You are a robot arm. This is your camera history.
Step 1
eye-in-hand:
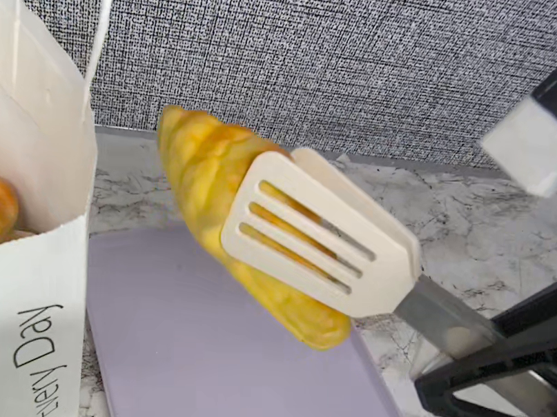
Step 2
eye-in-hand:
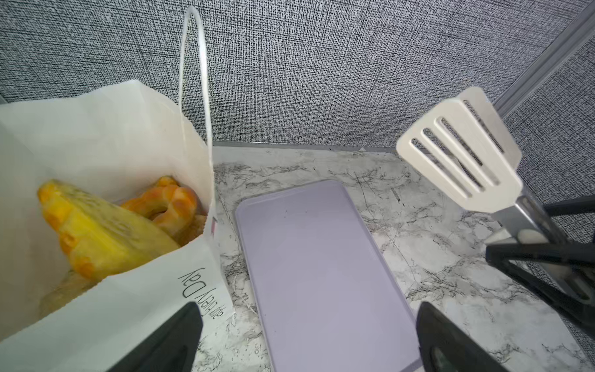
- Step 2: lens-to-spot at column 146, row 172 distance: 0.326 metres
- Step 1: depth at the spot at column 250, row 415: 0.410 metres
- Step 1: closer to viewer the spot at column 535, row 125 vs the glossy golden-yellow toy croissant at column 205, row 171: the spot at column 535, row 125
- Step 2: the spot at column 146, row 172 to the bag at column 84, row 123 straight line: 0.099 metres
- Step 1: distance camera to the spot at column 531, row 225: 0.756 metres
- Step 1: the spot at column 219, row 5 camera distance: 0.550 metres
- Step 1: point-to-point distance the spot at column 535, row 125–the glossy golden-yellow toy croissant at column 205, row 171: 0.129 metres
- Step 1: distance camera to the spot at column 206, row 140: 0.249 metres
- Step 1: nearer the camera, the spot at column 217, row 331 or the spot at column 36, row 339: the spot at column 36, row 339
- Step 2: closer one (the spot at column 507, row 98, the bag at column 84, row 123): the bag at column 84, row 123
